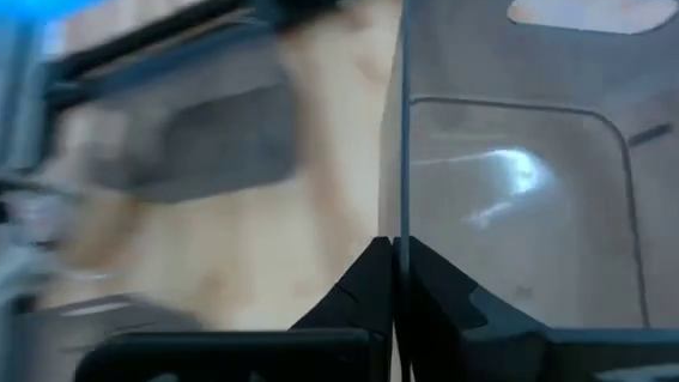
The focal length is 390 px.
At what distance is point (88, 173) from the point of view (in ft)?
1.537

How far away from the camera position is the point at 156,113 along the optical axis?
483mm

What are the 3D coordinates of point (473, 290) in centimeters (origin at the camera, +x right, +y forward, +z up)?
(2.5, 7.1, -1.8)

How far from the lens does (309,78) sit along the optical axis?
433 millimetres

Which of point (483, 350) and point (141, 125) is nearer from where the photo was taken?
point (483, 350)

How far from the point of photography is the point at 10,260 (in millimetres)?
392

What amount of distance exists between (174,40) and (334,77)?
0.235 metres

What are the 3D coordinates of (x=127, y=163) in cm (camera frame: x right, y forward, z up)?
(-24.8, 46.4, 3.2)

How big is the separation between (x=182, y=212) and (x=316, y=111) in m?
0.178

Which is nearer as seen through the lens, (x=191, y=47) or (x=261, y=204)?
(x=261, y=204)

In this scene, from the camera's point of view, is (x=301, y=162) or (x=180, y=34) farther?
(x=180, y=34)

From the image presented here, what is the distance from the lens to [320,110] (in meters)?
0.413

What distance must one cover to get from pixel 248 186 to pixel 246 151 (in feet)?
0.137

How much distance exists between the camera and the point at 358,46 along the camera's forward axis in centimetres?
42.9

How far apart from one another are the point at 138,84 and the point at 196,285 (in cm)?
29.1

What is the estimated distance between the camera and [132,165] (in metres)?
0.460

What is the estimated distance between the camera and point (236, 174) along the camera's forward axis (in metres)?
0.416
